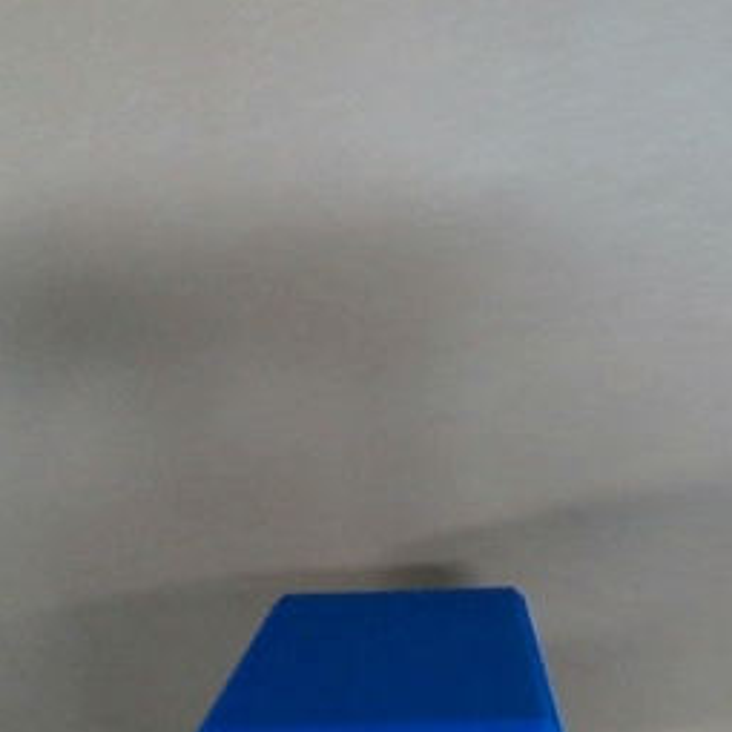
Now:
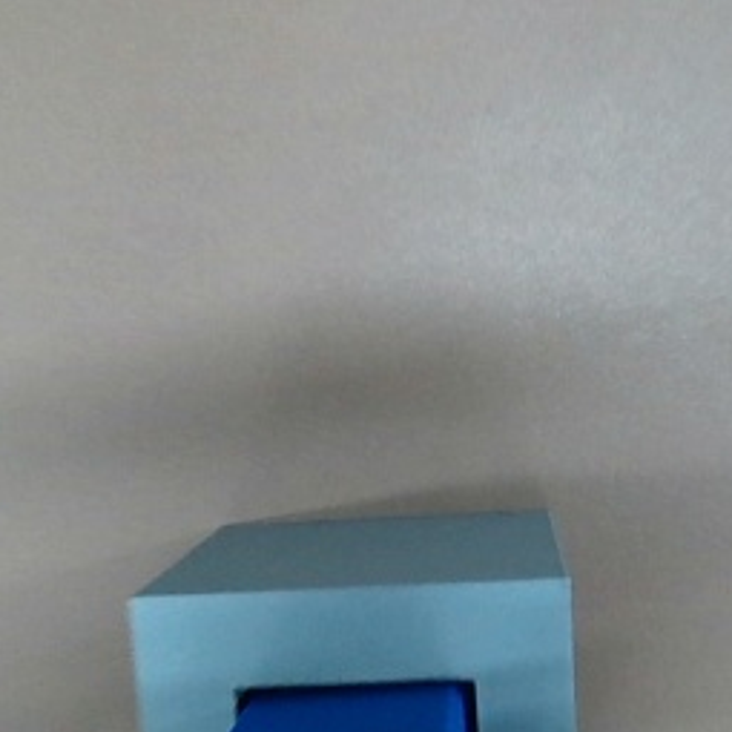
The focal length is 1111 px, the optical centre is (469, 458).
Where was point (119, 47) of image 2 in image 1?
out of view
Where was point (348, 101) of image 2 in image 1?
out of view
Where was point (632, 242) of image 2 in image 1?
out of view
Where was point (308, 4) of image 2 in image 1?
out of view
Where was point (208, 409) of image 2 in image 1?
out of view
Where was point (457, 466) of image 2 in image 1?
out of view
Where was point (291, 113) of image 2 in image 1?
out of view
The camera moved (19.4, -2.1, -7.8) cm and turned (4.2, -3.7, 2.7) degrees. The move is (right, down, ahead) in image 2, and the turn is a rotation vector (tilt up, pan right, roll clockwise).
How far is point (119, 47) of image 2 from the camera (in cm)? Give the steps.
In image 1: out of view, so can't triangulate
Depth ≈ 28.7 cm
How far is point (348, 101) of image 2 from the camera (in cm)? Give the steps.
In image 1: out of view, so can't triangulate
Depth ≈ 28.7 cm
